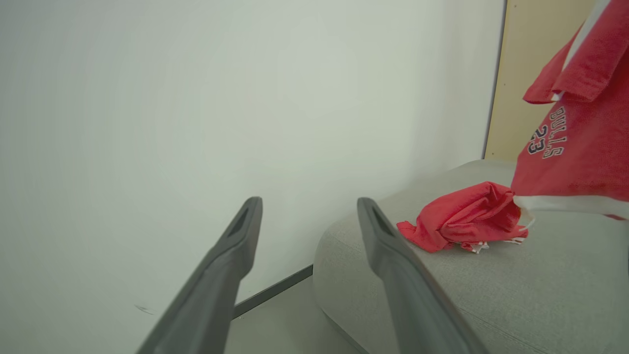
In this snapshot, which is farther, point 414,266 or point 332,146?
point 332,146

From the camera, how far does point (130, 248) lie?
59.0cm

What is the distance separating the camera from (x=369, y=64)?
3.115 feet

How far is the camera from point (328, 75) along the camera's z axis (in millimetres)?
847

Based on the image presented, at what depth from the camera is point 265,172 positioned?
2.547 feet

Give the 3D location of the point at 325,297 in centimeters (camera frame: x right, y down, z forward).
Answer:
(2.9, 34.1, 65.2)

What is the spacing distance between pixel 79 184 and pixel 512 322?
33.31 inches

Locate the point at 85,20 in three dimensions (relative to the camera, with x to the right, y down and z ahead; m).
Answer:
(-0.464, -0.306, 0.461)

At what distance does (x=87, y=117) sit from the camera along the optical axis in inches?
19.58

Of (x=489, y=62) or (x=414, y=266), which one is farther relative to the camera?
(x=489, y=62)

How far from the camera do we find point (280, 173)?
812 mm

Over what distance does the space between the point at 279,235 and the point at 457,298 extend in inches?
23.00

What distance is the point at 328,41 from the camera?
81.4 cm

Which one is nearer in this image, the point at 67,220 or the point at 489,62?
the point at 67,220

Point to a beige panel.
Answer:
(530, 73)

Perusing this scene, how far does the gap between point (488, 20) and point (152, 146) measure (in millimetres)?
1741

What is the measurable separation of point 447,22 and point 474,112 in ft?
1.933

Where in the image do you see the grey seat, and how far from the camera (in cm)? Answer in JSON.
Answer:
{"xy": [491, 285], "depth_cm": 39.7}

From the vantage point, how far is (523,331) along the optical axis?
33.1 cm

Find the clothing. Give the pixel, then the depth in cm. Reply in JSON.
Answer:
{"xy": [464, 216], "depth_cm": 45.3}
